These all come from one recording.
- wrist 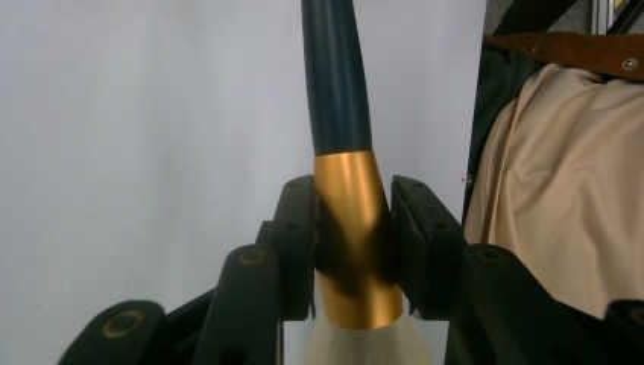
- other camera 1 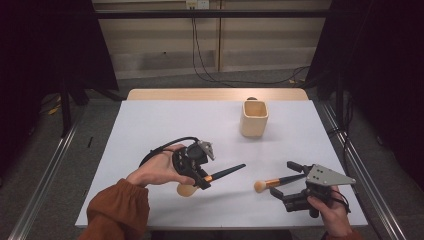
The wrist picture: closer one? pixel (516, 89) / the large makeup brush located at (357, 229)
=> the large makeup brush located at (357, 229)
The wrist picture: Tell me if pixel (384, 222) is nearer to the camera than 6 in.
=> yes
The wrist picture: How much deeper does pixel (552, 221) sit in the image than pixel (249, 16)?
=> 2.2 in
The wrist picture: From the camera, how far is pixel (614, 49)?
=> 11.2 in
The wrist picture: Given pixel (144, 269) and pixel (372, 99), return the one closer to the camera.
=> pixel (144, 269)
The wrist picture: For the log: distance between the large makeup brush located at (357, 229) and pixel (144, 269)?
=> 5.5 in
